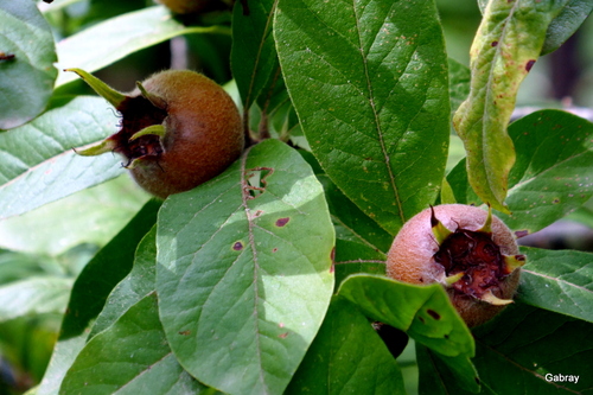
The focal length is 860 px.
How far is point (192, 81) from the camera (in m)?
0.216
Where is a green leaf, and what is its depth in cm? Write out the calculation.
Pixel: (120, 39)
Edge pixels: (59, 58), (223, 27)
Apparent span = √((223 − 59)² + (58 − 27)²) = 167 px
Real span ≈ 5.2 cm
Depth = focal length × real span / apparent span = 860 × 5.2 / 167 = 26.8 cm
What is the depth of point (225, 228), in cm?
19.4
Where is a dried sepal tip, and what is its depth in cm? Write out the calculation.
Pixel: (101, 88)
Edge pixels: (64, 69), (121, 102)
Apparent span = √((121 − 64)² + (102 − 69)²) = 66 px
Real span ≈ 1.6 cm
Depth = focal length × real span / apparent span = 860 × 1.6 / 66 = 20.8 cm
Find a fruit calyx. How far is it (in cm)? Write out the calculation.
Pixel: (132, 122)
Edge pixels: (80, 69), (157, 159)
Apparent span = √((157 − 80)² + (159 − 69)²) = 118 px
Real span ≈ 2.9 cm
Depth = focal length × real span / apparent span = 860 × 2.9 / 118 = 21.1 cm
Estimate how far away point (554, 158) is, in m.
0.223
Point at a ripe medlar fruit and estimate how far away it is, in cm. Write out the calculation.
Pixel: (172, 129)
Edge pixels: (71, 70), (243, 144)
Apparent span = √((243 − 71)² + (144 − 70)²) = 187 px
Real span ≈ 4.6 cm
Depth = focal length × real span / apparent span = 860 × 4.6 / 187 = 21.2 cm
